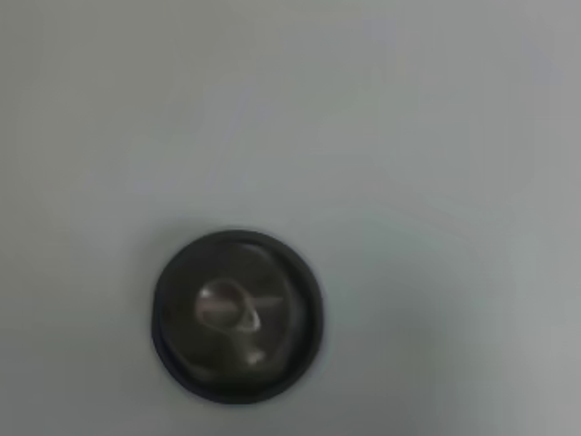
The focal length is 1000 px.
Query: Estimate how far from the lens the spot at (34, 220) is.
[A] 116 mm
[B] 381 mm
[C] 211 mm
Result: C
Query: Now find how far the spot at (34, 220) is from the spot at (466, 401).
[A] 96 mm
[B] 54 mm
[C] 170 mm
[D] 31 mm
Result: A
Query: Please estimate how far the spot at (283, 147) lies from the spot at (470, 305).
[A] 211 mm
[B] 51 mm
[C] 104 mm
Result: B
Query: Now find how far the spot at (20, 213) is from the spot at (463, 195).
[A] 91 mm
[B] 51 mm
Result: A
Query: What's the z-distance of the spot at (466, 401) from the camera?
[A] 120 mm
[B] 201 mm
Result: B
Query: How far away from the viewer does the spot at (69, 315) sit?
[A] 120 mm
[B] 357 mm
[C] 70 mm
[D] 207 mm
Result: D
Query: Quick one: depth of the spot at (463, 195)?
[A] 135 mm
[B] 208 mm
Result: B
